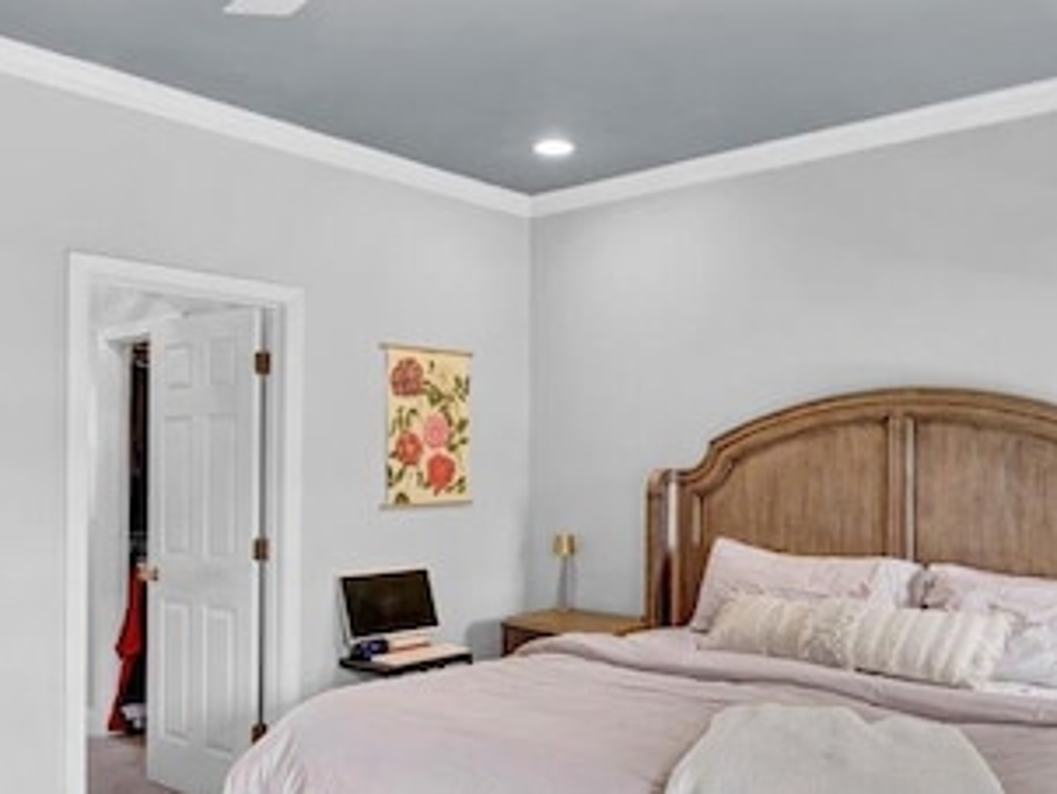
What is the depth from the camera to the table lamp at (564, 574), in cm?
507.8
